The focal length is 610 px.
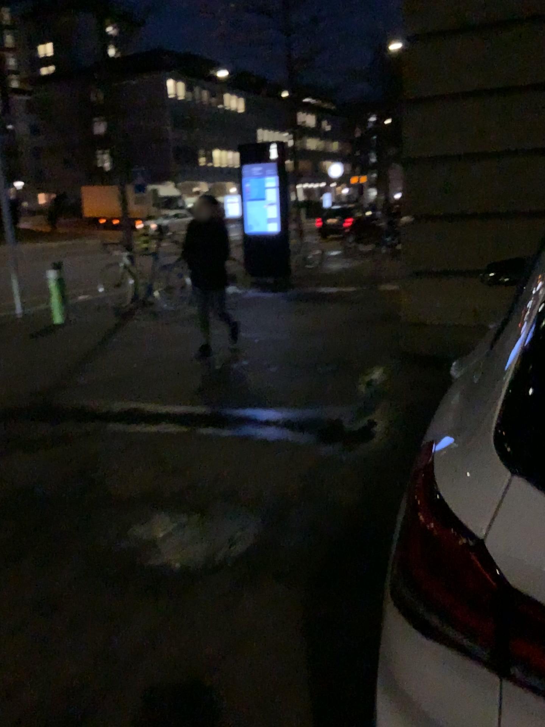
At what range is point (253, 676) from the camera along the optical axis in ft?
6.33

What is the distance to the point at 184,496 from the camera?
3.13 meters

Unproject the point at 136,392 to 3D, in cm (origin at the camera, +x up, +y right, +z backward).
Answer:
(-29, -107, -484)

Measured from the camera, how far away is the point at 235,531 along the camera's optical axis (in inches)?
110

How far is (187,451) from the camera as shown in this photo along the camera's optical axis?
3.71 metres

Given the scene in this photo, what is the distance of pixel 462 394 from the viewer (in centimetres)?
115

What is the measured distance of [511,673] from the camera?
31.4 inches

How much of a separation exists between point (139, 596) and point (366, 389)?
2.82m

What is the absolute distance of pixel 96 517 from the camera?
2.93 m

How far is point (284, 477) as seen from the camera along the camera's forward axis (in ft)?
11.0

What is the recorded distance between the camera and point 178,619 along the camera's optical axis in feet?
7.24

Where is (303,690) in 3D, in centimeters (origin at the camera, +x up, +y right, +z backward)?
(-103, 10, -187)

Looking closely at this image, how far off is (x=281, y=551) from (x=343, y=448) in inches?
48.1

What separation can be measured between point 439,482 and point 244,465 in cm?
267

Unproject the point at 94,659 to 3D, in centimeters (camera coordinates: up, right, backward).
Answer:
(-101, -59, -202)
